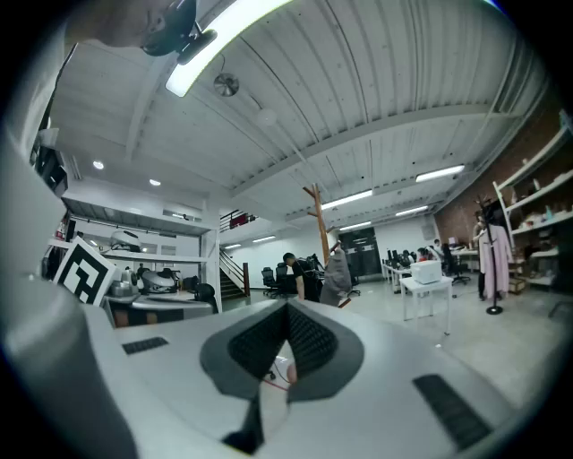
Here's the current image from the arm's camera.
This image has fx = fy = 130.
- Depth reading at the stand seen at [320, 223]?
A: 33 centimeters
B: 142 centimeters
C: 16 centimeters
D: 69 centimeters
- D: 69 centimeters
- Depth reading at pixel [311, 109]?
A: 124 centimeters
B: 254 centimeters
C: 60 centimeters
- A: 124 centimeters
- Depth reading at pixel [372, 238]?
A: 491 centimeters
B: 976 centimeters
- A: 491 centimeters
